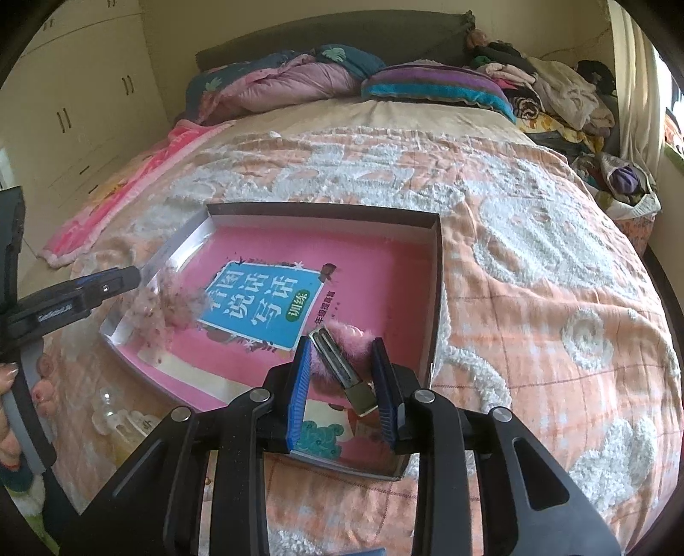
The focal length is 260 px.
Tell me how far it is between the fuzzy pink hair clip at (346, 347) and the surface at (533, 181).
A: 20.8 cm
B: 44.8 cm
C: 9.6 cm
B
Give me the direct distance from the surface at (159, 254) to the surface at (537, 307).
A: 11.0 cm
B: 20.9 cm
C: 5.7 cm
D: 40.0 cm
D
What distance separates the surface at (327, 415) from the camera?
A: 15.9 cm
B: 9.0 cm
A
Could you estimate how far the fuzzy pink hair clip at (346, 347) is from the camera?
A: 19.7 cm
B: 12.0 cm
B
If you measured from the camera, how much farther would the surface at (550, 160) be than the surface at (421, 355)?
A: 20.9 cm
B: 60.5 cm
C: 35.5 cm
A
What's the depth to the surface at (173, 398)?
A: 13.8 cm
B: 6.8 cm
A
